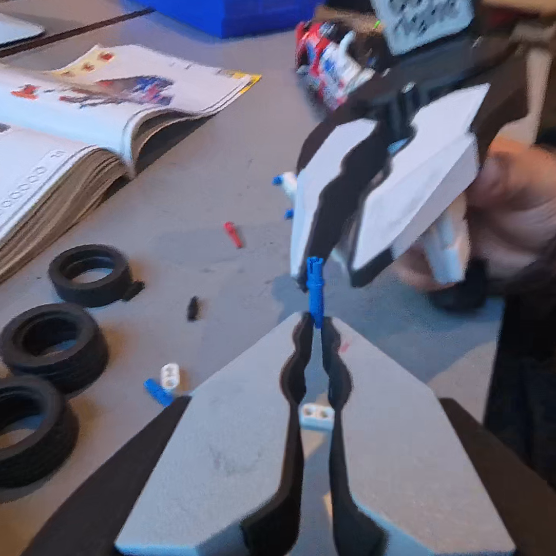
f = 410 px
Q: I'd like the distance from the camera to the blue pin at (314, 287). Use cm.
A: 13.4cm
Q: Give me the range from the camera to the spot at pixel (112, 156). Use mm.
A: 337mm
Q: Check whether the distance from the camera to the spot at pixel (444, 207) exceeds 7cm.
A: Yes
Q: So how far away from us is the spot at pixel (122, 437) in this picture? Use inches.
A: 7.4in
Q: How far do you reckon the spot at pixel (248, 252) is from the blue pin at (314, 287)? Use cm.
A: 16.5cm
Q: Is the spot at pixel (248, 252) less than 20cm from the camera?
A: No
